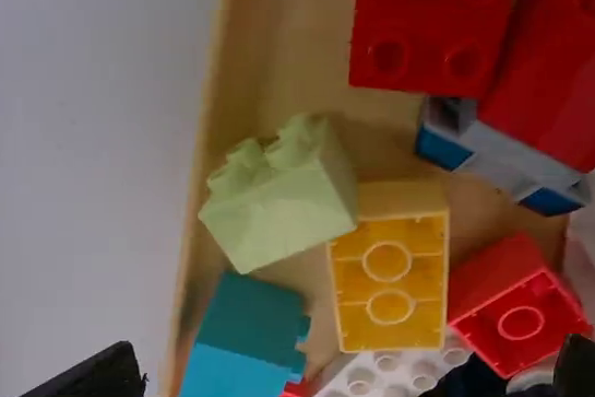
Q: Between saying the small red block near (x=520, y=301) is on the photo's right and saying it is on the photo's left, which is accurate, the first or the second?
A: the first
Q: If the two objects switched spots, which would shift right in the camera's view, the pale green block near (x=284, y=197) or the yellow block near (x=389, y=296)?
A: the pale green block
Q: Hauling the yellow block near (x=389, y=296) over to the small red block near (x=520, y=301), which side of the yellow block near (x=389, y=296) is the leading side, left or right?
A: right
